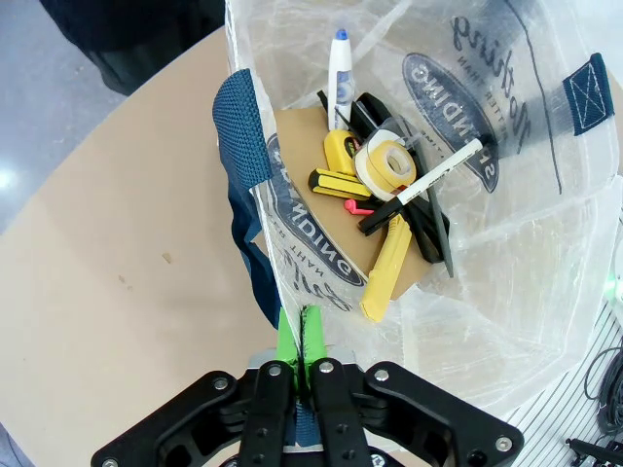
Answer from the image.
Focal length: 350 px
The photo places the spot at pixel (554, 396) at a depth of 514 mm.
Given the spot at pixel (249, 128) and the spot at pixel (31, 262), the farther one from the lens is the spot at pixel (31, 262).
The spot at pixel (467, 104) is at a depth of 263 mm.
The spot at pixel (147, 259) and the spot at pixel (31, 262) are 168 mm apart.
